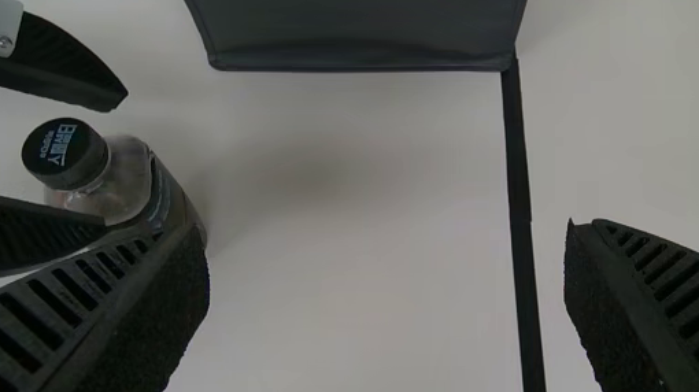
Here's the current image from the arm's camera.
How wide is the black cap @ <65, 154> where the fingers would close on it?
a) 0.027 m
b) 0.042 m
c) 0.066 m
b) 0.042 m
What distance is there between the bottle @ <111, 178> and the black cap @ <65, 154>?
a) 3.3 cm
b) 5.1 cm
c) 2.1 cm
a) 3.3 cm
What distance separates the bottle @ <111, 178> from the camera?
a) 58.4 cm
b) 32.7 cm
b) 32.7 cm
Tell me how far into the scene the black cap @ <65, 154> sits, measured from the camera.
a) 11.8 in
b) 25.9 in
a) 11.8 in
